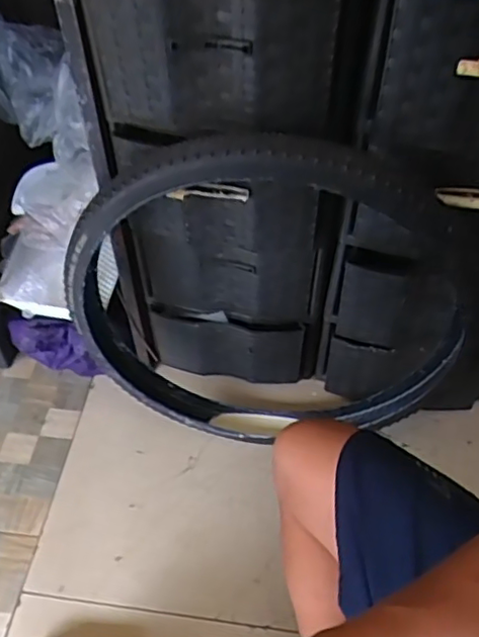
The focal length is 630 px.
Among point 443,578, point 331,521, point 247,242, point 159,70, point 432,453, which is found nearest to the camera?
point 443,578

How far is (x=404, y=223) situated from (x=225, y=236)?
29.1cm

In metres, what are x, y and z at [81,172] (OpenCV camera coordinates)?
(-0.290, -0.268, 1.166)

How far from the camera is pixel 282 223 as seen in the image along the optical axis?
95.9 centimetres

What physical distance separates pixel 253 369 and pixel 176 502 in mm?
305

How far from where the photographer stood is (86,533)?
3.710 ft

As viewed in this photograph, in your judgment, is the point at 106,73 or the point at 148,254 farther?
the point at 148,254

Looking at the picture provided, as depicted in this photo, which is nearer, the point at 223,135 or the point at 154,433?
the point at 223,135

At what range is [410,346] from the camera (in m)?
1.12

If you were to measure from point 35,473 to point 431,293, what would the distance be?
0.81 metres

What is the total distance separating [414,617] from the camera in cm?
39.1

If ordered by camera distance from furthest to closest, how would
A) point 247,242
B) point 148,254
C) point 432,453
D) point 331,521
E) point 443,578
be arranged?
point 432,453
point 148,254
point 247,242
point 331,521
point 443,578

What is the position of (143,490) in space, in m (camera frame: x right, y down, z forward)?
(-0.183, 0.329, 1.187)

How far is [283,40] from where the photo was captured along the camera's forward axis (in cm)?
73.8

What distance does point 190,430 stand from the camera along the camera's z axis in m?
1.24

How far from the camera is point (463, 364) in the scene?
3.527 ft

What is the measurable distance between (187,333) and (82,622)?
543mm

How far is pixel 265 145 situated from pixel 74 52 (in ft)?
0.94

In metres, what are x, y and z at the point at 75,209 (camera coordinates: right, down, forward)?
(-0.309, -0.204, 1.193)

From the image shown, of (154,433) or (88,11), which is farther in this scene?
(154,433)

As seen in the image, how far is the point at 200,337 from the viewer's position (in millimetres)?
1234

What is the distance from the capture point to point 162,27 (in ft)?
2.49

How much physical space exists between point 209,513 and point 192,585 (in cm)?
13.5
